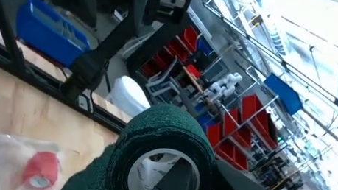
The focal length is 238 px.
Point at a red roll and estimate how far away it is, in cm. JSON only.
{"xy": [40, 170], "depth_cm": 41.1}
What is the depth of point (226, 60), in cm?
533.9
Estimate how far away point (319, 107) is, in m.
4.269
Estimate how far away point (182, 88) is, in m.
4.269
